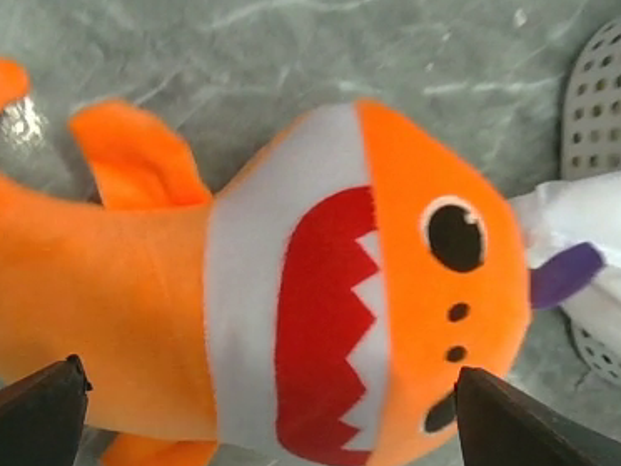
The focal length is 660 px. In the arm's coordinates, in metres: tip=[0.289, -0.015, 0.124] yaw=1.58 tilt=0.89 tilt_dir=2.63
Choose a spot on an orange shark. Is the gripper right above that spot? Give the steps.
Orange shark: at (294, 314)
Where the gripper would land: (215, 354)
Error right in the image ≈ 0.018 m
Error up in the image ≈ 0.011 m
Image right, in the arm's axes = (cos(yaw), sin(yaw)) = (cos(1.58), sin(1.58)) = (-0.009, 1.000)
Image up, in the arm's axes = (-sin(yaw), cos(yaw)) = (-1.000, -0.009)
Move = error right × image right + error up × image up = 0.018 × (-0.009, 1.000) + 0.011 × (-1.000, -0.009) = (-0.011, 0.018) m
Target = tip + move = (0.289, -0.015) + (-0.011, 0.018) = (0.278, 0.003) m
Distance to move = √((-0.011)² + 0.018²) = 0.021 m
Lined up (within 0.02 m)? 0.021 ≥ 0.02, so no
